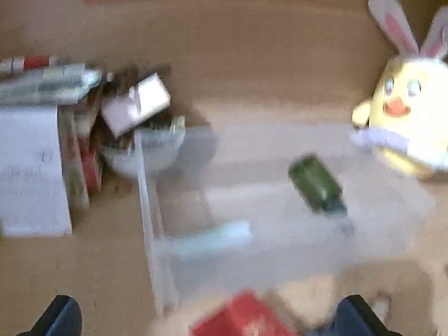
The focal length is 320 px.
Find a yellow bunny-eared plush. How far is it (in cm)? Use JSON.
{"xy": [413, 127], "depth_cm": 35.2}
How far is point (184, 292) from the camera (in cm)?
23.5
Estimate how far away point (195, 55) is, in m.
0.382
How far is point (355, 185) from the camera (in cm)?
37.1
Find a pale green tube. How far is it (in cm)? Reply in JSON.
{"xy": [209, 237], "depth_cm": 20.4}
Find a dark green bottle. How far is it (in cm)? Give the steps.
Position in the image: (317, 185)
Endpoints: (303, 201), (336, 177)
Apparent span = √((336 − 303)² + (201 − 177)²) = 41 px
True span ≈ 4.3 cm
Depth = focal length × true span ÷ apparent span = 320 × 4.3 ÷ 41 = 33.6 cm
